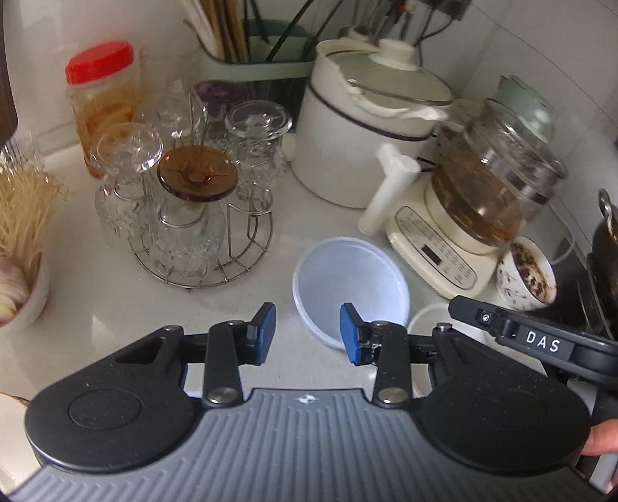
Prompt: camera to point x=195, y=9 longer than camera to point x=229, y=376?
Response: yes

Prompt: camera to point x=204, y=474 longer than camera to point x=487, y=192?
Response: no

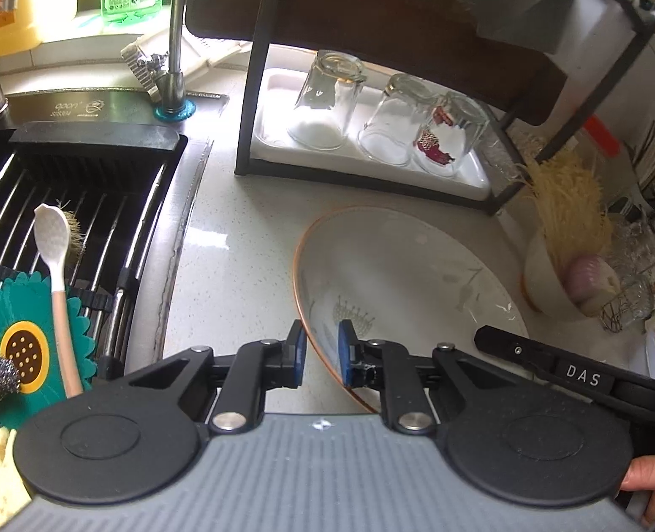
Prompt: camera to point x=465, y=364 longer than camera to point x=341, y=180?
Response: no

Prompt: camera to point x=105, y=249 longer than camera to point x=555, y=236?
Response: yes

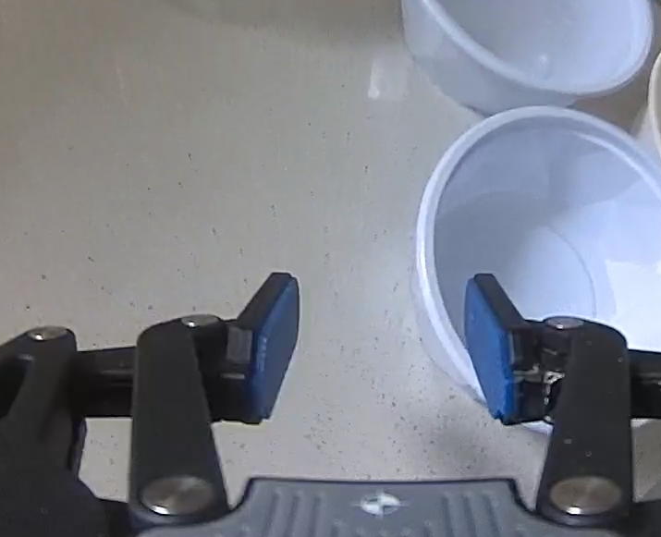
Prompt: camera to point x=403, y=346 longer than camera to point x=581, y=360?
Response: yes

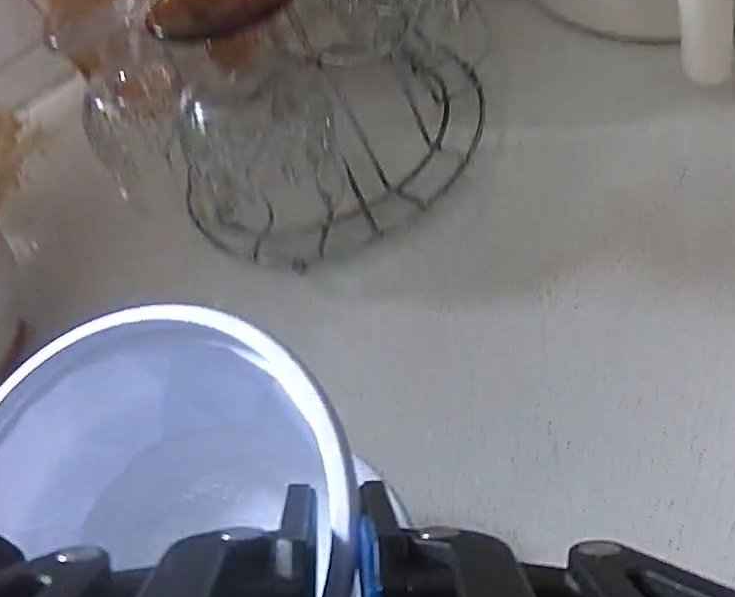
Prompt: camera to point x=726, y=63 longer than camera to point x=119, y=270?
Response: no

